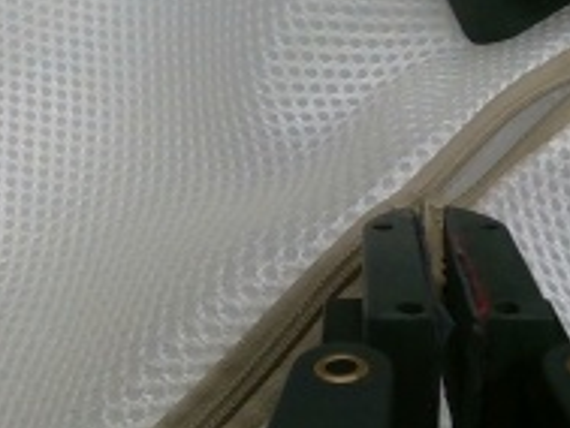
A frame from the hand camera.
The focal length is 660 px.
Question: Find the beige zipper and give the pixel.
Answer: <511, 131>

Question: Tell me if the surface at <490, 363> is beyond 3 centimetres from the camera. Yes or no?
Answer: Yes.

